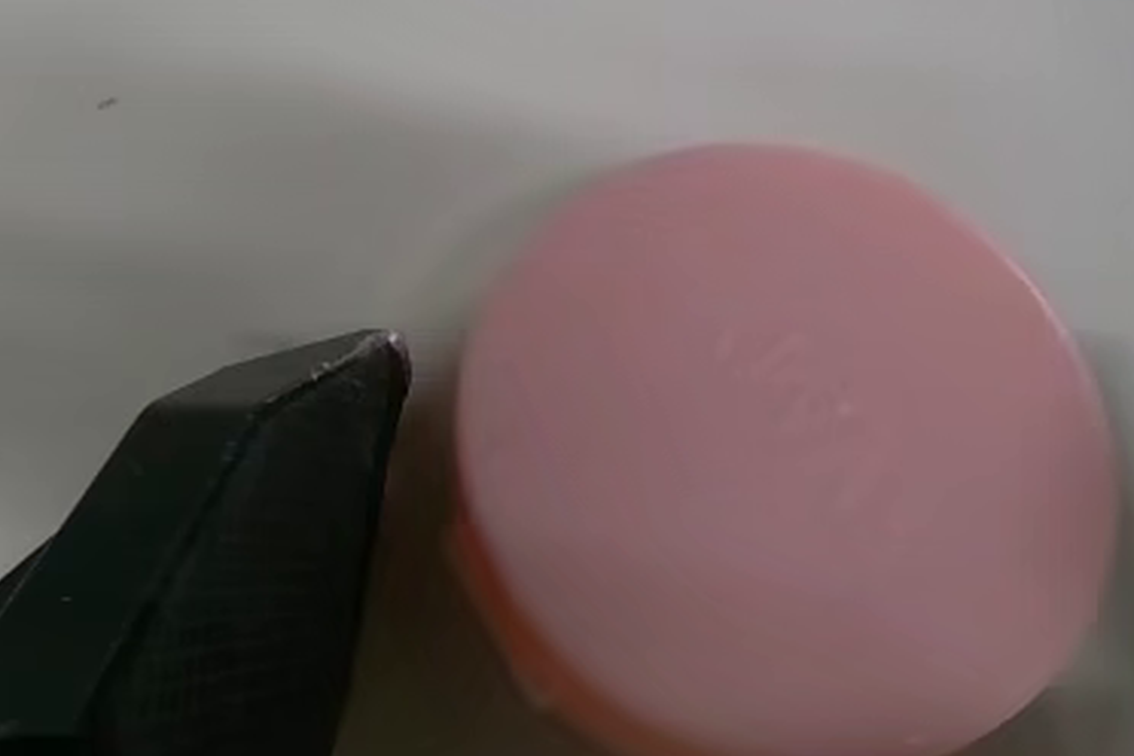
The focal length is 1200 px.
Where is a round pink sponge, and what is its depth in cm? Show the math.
Position in the image: (784, 461)
Opposite edges: (455, 458), (1116, 487)
Size in the image = √((1116 - 455)² + (487 - 458)²) = 662 px
Real size ≈ 5.1 cm
Depth = focal length · real size / size in the image = 1200 · 5.1 / 662 = 9.2 cm
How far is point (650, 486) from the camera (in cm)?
8.6
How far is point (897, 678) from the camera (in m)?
0.084
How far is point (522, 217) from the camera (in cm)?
12.5
